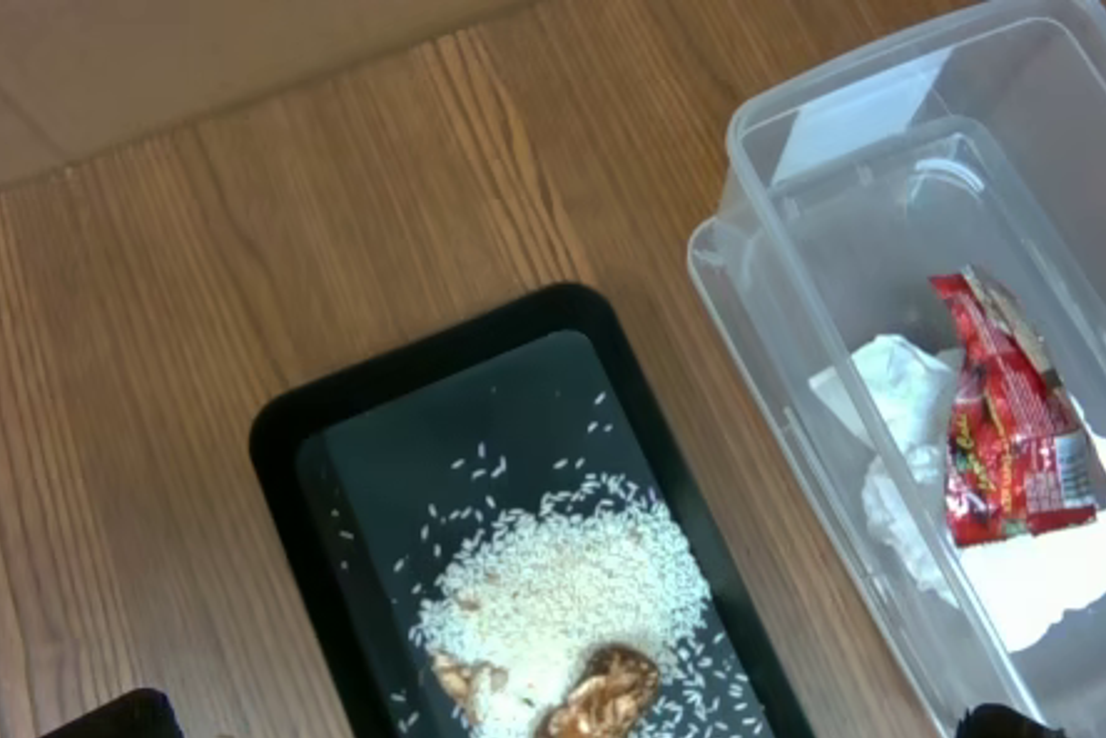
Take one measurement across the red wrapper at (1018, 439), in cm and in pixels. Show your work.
Real size ≈ 12.7 cm
Edge pixels: (989, 279), (1035, 532)
Size in pixels = √((1035 − 989)² + (532 − 279)²) = 257 px
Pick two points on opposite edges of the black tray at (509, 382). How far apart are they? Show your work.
Real size ≈ 20.0 cm
Edge pixels: (342, 695), (721, 543)
Size in pixels = √((721 − 342)² + (695 − 543)²) = 408 px
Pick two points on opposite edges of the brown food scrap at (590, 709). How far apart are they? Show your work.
Real size ≈ 3.4 cm
Edge pixels: (568, 694), (628, 734)
Size in pixels = √((628 − 568)² + (734 − 694)²) = 72 px
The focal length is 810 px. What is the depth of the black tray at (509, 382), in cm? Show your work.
Distance from the camera = focal length × real size ÷ size in pixels = 810 × 20.0 ÷ 408 = 39.7 cm
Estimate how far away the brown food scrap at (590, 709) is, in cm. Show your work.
Distance from the camera = focal length × real size ÷ size in pixels = 810 × 3.4 ÷ 72 = 38.2 cm
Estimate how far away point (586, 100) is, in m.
0.460
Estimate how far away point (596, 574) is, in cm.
40.4
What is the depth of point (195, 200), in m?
0.443
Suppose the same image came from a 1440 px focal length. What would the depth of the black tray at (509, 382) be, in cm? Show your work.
Distance from the camera = focal length × real size ÷ size in pixels = 1440 × 20.0 ÷ 408 = 70.6 cm
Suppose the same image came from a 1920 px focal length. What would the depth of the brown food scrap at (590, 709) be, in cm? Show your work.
Distance from the camera = focal length × real size ÷ size in pixels = 1920 × 3.4 ÷ 72 = 90.7 cm
